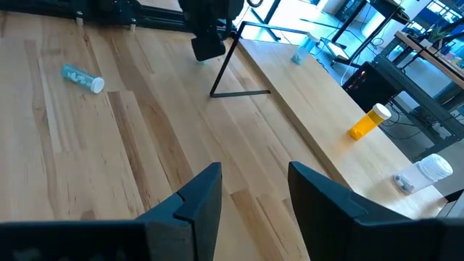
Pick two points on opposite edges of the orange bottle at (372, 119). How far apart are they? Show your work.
Real size ≈ 6.4 cm
Endpoints: (354, 138), (385, 107)
Apparent size = √((385 − 354)² + (138 − 107)²) = 44 px
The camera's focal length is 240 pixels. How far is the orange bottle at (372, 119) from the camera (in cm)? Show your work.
Distance = focal length × real size ÷ apparent size = 240 × 6.4 ÷ 44 = 34.9 cm
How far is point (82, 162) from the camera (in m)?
0.32
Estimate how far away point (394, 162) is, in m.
0.38
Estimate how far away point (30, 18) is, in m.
0.45
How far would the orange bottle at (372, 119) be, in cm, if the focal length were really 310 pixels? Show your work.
Distance = focal length × real size ÷ apparent size = 310 × 6.4 ÷ 44 = 45.1 cm
